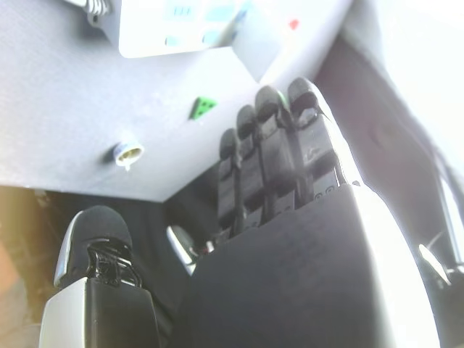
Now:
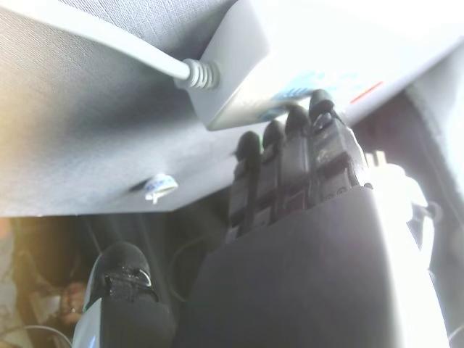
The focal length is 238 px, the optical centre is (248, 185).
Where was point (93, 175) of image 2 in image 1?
[60, 134]
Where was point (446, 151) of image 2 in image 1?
[391, 81]
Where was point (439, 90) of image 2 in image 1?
[367, 26]
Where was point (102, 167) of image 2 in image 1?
[65, 124]
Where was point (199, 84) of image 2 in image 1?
[96, 9]
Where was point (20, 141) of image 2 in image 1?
out of view
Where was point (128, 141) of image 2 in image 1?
[76, 91]
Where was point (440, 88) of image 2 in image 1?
[367, 23]
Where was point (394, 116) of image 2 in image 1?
[340, 63]
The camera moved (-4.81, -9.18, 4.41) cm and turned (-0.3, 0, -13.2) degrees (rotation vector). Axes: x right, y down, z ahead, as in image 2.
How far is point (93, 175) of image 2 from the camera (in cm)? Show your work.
In image 1: (60, 134)
Lens distortion: small
Corrected for the turn = (60, 134) rotated by (0.3, 0, 13.2) degrees = (76, 91)
Disparity in y = 91 - 175 = -84 px
Pixels from centre = 91 - 185 = -94 px
Depth = (focal length × move down - pixels from centre × move ahead) / disparity = (238 × (-9.18) - (-94) × 4.41) / (-84) = (-2184.84 - (-414.54)) / (-84) = -1770.3 / (-84) = 21.1 cm
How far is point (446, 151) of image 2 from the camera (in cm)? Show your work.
In image 1: (391, 81)
Lens distortion: small
Corrected for the turn = (391, 81) rotated by (0.3, 0, 13.2) degrees = (411, 115)
Disparity in y = 115 - 151 = -36 px
Pixels from centre = 115 - 185 = -70 px
Depth = (focal length × move down - pixels from centre × move ahead) / disparity = (238 × (-9.18) - (-70) × 4.41) / (-36) = (-2184.84 - (-308.7)) / (-36) = -1876.14 / (-36) = 52.1 cm
